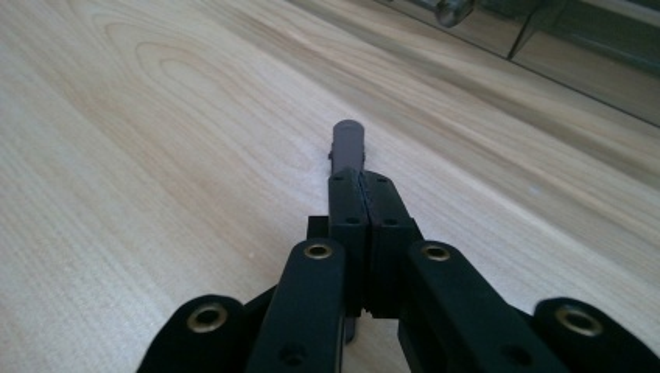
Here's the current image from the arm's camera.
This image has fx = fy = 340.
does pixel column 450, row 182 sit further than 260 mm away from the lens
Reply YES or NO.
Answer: NO.
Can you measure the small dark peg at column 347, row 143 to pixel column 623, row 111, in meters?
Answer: ~0.132 m.
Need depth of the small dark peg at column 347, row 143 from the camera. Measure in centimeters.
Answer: ~11.1 cm.
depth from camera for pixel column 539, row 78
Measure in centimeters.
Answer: ~16.1 cm.
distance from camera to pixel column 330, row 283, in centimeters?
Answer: ~6.2 cm.
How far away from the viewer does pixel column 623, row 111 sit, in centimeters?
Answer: ~15.0 cm.
